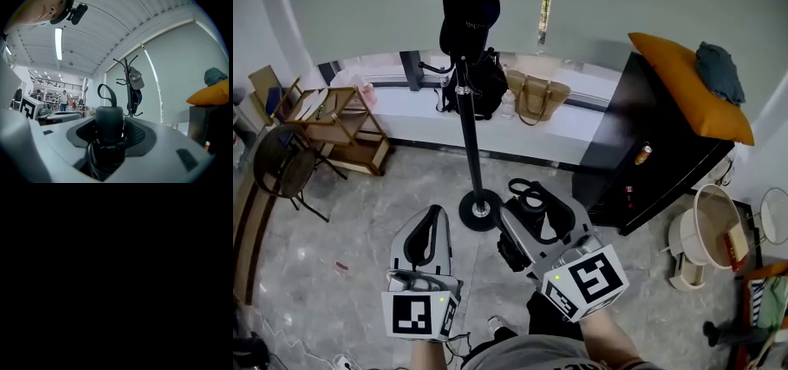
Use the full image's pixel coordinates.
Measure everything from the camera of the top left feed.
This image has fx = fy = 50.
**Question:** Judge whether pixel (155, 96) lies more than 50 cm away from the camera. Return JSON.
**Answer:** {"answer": true}

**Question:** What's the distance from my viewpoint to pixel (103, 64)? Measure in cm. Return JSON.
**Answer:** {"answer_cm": 212.6}

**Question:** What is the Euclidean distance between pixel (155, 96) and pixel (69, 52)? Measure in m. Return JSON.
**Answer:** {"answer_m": 2.845}

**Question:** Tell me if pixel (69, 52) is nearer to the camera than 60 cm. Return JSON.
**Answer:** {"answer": false}

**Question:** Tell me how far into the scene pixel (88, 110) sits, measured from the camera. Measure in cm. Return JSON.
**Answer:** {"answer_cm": 267.1}

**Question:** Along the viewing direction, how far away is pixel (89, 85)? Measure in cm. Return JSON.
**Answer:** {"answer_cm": 340.1}

